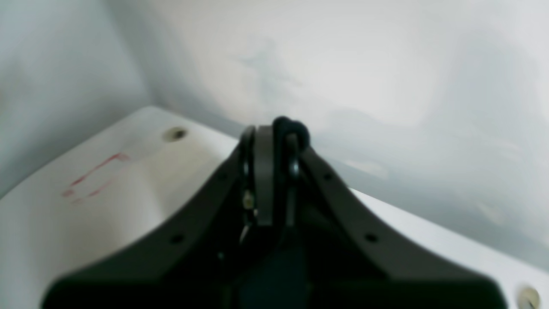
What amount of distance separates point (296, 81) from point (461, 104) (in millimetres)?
309

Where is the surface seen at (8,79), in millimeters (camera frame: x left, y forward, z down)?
(711, 612, -201)

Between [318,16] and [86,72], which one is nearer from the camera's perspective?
[318,16]

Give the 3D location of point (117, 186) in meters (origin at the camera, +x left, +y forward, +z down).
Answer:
(0.407, 0.607, 0.083)

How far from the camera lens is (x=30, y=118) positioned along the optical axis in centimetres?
67.7

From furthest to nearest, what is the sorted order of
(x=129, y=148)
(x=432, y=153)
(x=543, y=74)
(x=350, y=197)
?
(x=129, y=148)
(x=432, y=153)
(x=543, y=74)
(x=350, y=197)

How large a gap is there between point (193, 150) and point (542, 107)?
0.736m

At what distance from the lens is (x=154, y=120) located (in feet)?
2.646

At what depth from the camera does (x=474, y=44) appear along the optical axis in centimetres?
34.4

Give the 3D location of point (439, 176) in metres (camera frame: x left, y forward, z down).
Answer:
(-0.340, 0.483, 0.045)

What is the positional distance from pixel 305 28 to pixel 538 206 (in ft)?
1.775

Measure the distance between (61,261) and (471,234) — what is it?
87.8 centimetres

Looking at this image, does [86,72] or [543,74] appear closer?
[543,74]

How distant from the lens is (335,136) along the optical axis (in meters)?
0.558

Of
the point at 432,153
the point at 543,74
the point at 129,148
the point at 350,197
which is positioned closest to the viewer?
the point at 350,197

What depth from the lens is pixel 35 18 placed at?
60.3 centimetres

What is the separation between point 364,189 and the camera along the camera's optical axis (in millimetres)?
603

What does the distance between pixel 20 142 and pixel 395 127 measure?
3.355 ft

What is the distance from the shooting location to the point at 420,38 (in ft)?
1.220

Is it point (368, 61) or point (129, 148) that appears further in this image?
point (129, 148)

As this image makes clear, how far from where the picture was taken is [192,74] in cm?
68.9

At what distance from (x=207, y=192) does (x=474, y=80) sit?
1.518 feet

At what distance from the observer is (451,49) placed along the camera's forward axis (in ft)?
1.181
